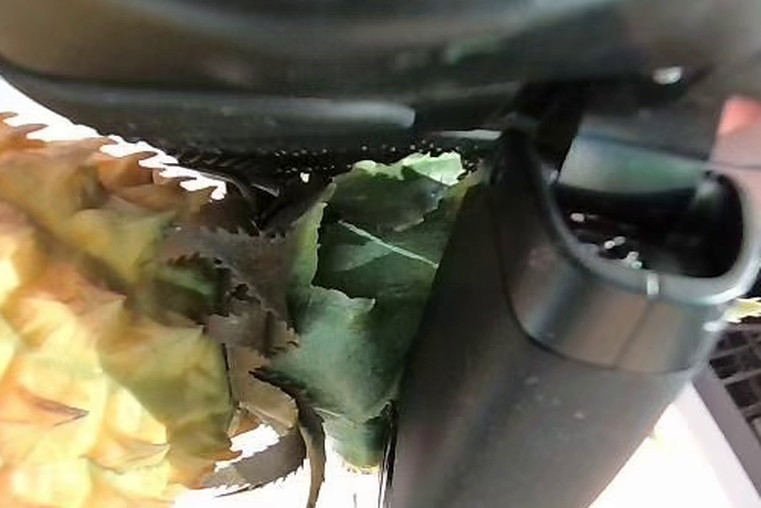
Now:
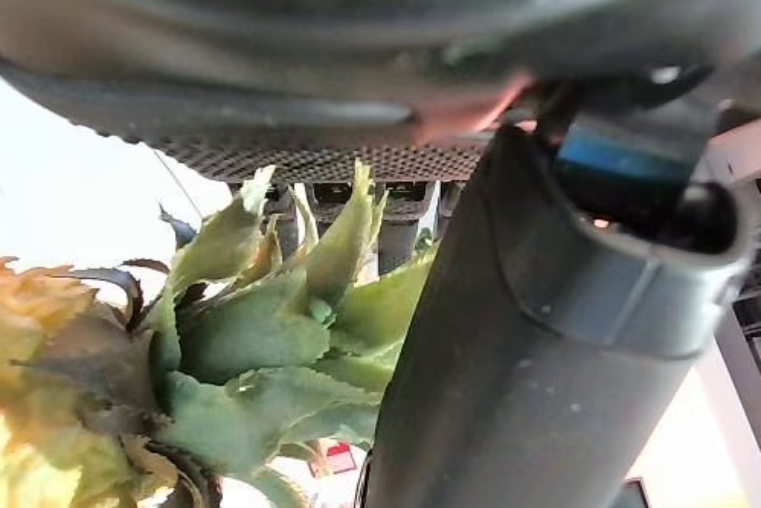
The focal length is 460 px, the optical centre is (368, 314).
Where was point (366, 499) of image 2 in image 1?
on the gripper
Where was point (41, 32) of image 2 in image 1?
on the gripper
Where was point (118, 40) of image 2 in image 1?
on the gripper
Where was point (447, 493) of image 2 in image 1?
on the gripper
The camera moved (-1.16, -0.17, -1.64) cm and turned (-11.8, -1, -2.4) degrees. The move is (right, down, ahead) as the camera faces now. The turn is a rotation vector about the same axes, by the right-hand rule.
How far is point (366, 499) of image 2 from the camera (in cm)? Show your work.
Same point in image 1: it moves with the camera, so can't triangulate
Depth by eye ≈ 7.9 cm
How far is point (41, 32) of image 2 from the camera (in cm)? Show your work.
Same point in image 1: it moves with the camera, so can't triangulate
Depth by eye ≈ 4.5 cm
